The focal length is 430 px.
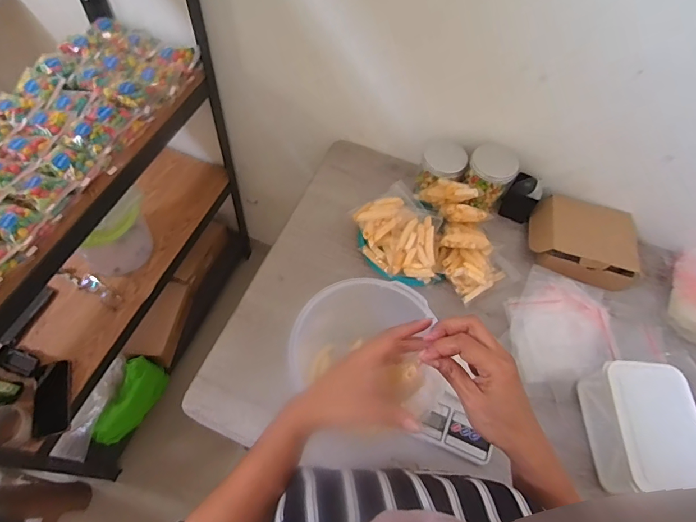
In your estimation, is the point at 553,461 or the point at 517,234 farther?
the point at 517,234

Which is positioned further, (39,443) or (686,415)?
(39,443)

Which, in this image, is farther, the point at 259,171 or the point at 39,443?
the point at 259,171

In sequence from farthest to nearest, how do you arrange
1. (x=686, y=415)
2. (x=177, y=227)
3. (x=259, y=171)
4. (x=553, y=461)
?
(x=259, y=171)
(x=177, y=227)
(x=686, y=415)
(x=553, y=461)

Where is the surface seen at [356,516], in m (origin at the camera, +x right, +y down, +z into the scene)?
(0.005, 0.179, 0.300)

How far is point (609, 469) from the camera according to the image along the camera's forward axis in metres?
0.702

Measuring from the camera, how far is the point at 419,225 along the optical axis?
82.5 cm

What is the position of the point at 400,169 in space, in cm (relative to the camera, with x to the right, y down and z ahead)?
(11.6, -20.9, 98.7)

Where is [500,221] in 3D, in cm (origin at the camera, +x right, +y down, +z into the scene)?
(31.8, -8.2, 92.5)

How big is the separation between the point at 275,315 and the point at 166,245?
0.495 m

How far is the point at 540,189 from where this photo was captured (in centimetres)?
89.4

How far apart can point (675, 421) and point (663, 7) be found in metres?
0.590

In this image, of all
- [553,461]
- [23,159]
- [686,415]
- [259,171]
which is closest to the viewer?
[553,461]

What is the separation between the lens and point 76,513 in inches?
48.25

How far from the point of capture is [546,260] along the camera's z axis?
2.882 feet

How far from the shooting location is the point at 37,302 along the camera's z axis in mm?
1022

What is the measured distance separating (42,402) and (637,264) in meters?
1.472

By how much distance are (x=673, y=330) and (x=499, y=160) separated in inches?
17.81

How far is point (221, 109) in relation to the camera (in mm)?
1107

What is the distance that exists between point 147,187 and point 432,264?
35.03 inches

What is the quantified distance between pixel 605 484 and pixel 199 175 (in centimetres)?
115.3

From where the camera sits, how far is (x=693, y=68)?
65.9cm

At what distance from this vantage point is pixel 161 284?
1131mm
